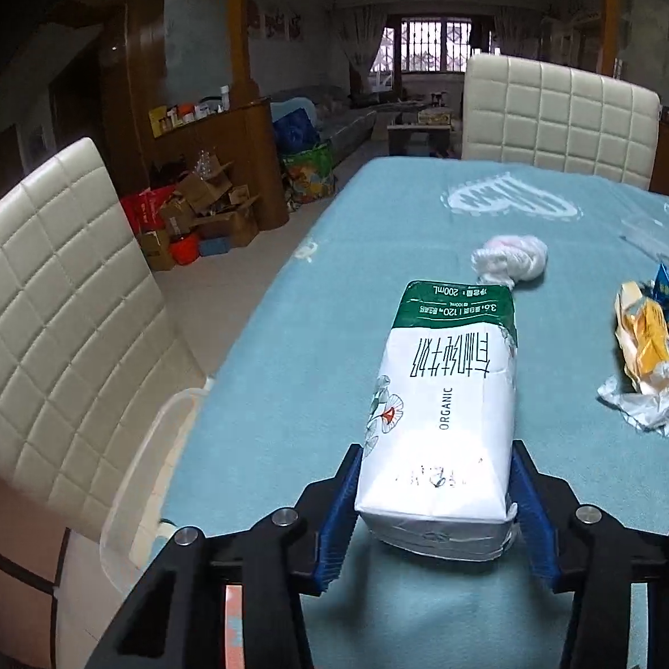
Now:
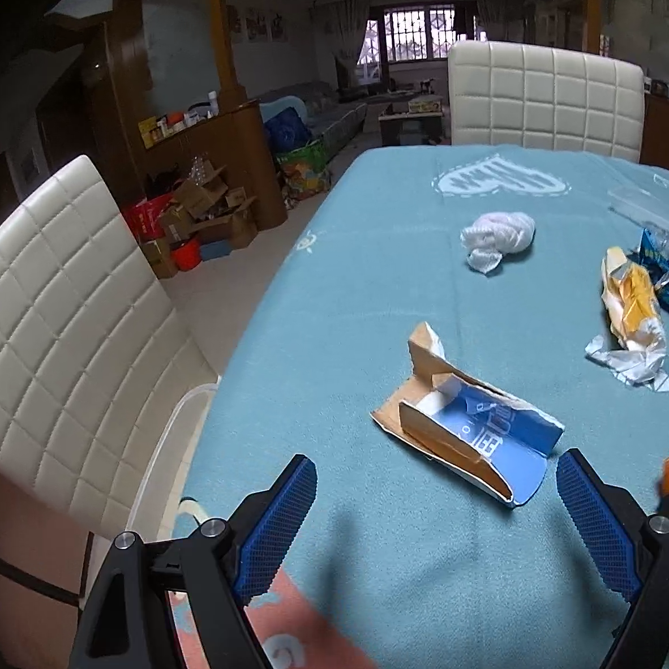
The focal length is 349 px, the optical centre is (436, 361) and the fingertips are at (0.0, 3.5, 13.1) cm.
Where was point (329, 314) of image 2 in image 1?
[327, 331]
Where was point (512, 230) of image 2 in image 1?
[525, 255]
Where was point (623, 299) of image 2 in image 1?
[637, 337]
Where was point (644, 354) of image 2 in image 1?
[657, 398]
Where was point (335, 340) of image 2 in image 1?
[332, 359]
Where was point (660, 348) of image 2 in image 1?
out of view
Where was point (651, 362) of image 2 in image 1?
[665, 407]
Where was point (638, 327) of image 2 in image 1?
[653, 370]
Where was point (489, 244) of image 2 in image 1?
[501, 269]
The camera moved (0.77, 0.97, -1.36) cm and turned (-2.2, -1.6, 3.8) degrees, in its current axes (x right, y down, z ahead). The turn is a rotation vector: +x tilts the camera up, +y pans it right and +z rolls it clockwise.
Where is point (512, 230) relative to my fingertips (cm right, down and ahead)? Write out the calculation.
Same point in image 1: (525, 255)
Lens distortion: small
Corrected for the turn = (525, 255) rotated by (2.2, 1.6, -3.8) degrees = (529, 233)
Shift in x = 529 − 512 = 17 px
Pixels from centre = 529 − 436 = 93 px
Depth = (focal length × move right − pixels from centre × move ahead) ÷ shift = (349 × 0.77 − 93 × (-1.36)) ÷ 17 = (268.73 − (-126.48)) ÷ 17 = 395.21 ÷ 17 = 23.2 cm
Right of the camera ≈ 5.4 cm
Down from the camera ≈ -9.4 cm
From the fingertips = (right, down, depth) − fingertips = (5.4, -9.4, 23.2) − (0.0, 3.5, 13.1) = (5.4, -12.9, 10.1) cm
Would closing now pinch that exact spot? no
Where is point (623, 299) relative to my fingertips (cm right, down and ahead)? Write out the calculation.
Same point in image 1: (637, 337)
Lens distortion: too large to triangulate
Estimated depth ≈ 19.7 cm
Right of the camera ≈ 11.9 cm
Down from the camera ≈ -4.0 cm
From the fingertips = (right, down, depth) − fingertips = (11.9, -4.0, 19.7) − (0.0, 3.5, 13.1) = (11.9, -7.5, 6.6) cm
Would closing now pinch that exact spot? no
